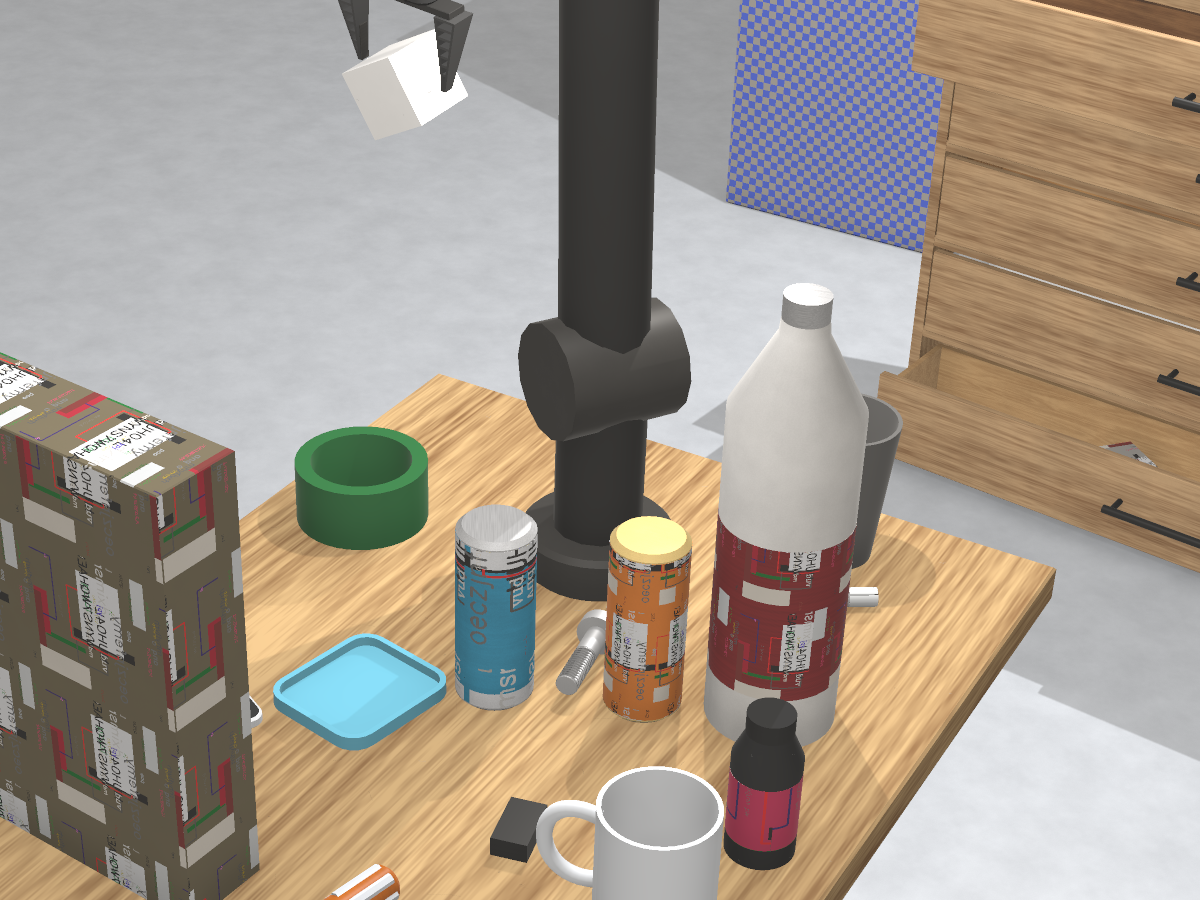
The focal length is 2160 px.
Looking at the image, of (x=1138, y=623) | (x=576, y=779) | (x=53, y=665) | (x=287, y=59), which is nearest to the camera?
(x=53, y=665)

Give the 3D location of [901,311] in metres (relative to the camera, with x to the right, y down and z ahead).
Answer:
(0.465, -0.214, 3.329)

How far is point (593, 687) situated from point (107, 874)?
35.2cm

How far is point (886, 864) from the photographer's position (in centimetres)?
223.9

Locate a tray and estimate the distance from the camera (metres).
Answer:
(359, 691), 1.444 metres

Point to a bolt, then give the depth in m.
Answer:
(584, 651), 1.459 m

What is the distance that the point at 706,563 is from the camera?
159.7cm

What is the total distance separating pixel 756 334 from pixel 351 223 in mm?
730

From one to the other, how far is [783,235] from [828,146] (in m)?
0.163

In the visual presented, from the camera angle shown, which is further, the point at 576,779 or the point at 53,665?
the point at 576,779

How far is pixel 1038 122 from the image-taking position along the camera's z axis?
2.715 m

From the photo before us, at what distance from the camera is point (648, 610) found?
4.524 ft

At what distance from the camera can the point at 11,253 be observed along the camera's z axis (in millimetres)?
3392

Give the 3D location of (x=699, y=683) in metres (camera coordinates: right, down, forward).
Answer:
(0.068, 0.159, 1.470)

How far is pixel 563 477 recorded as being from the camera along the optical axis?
1534mm

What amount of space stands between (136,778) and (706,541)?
0.540 m

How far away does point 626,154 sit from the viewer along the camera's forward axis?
1.402 m

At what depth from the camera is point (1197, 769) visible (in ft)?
7.846

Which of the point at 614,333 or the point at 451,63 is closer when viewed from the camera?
the point at 614,333
